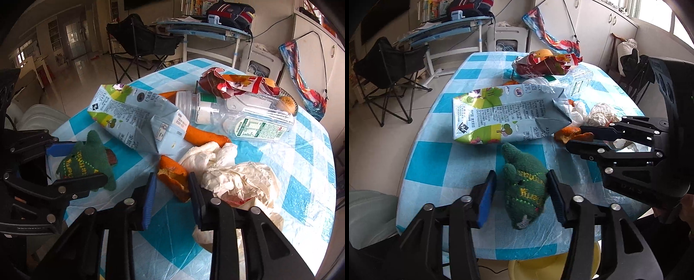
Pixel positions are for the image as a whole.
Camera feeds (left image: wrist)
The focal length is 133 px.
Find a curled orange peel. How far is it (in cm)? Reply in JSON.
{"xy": [174, 179], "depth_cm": 11.2}
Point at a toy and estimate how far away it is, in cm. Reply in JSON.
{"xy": [84, 161], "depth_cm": 10.1}
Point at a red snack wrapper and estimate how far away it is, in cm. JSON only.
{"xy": [226, 86], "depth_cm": 11.3}
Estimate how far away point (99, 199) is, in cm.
10.8
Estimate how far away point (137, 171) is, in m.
0.13
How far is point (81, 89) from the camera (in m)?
1.22
